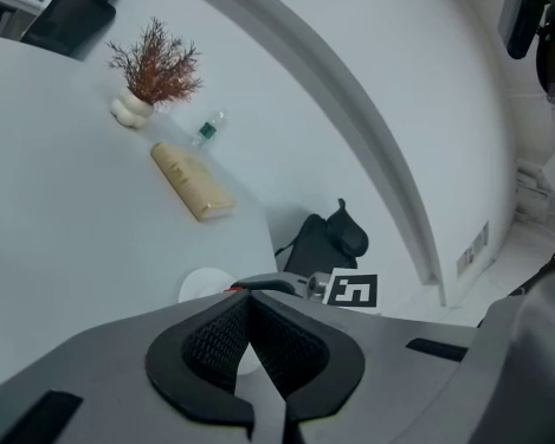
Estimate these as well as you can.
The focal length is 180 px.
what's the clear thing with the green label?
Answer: a plastic bottle
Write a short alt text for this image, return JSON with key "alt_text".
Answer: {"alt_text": "Wrist camera view of a black gripper over a white table, with a vase of reddish-brown sprigs, a clear bottle and a tan package, and a black chair behind"}
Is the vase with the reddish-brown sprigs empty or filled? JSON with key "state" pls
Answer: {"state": "filled"}
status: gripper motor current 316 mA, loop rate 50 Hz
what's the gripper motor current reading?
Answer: 316 mA
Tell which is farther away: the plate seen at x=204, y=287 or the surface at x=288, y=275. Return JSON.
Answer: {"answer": "surface at x=288, y=275"}
